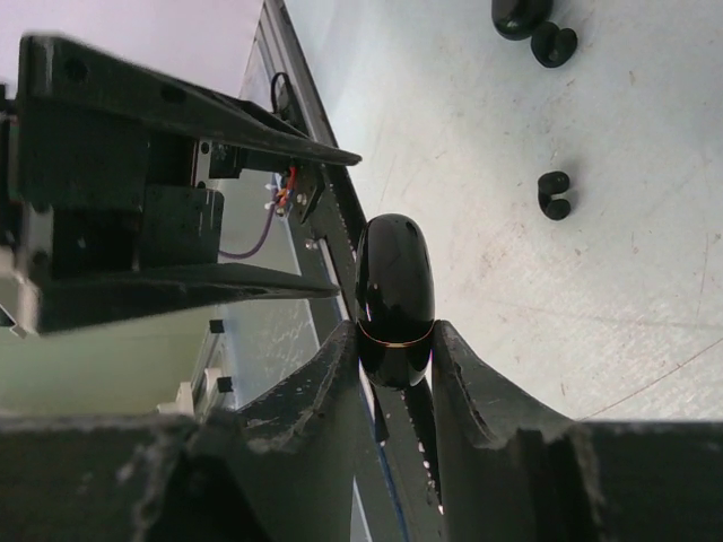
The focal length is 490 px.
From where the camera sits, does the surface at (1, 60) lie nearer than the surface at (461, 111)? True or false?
false
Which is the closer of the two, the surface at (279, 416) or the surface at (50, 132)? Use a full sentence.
The nearer to the camera, of the surface at (279, 416) and the surface at (50, 132), is the surface at (279, 416).
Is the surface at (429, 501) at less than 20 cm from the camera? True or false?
false
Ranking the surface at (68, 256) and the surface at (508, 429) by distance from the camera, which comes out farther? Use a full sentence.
Of the surface at (68, 256) and the surface at (508, 429), the camera is farther from the surface at (68, 256).
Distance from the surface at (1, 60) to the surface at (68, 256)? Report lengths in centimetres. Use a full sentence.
The distance from the surface at (68, 256) to the surface at (1, 60) is 73.3 cm.
